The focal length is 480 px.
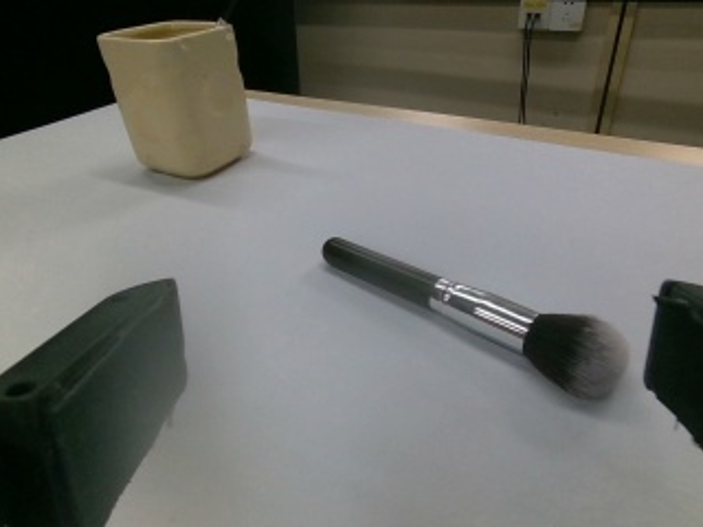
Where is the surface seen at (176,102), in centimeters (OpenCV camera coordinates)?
(-12.9, -12.0, 35.9)

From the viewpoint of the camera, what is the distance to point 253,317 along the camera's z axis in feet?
0.818

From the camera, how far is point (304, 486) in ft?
0.557

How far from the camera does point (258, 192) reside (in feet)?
1.226

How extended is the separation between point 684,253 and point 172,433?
0.282 meters

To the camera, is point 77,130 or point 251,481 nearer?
point 251,481

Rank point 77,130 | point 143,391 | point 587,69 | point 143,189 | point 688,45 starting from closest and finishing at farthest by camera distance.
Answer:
point 143,391, point 143,189, point 77,130, point 688,45, point 587,69

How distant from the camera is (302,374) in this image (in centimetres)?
21.4

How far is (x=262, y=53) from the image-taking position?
4.378 feet

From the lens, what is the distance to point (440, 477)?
0.550 ft

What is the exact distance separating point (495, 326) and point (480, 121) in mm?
387

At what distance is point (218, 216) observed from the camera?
0.344 m

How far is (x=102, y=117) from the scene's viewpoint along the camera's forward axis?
57.6cm

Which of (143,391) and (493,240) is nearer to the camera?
(143,391)

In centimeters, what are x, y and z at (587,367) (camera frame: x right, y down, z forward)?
(9.2, 4.1, 18.1)

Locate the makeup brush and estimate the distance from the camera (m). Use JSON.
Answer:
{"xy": [471, 308], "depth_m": 0.220}

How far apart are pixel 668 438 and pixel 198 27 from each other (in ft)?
1.400

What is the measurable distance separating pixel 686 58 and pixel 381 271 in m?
1.371
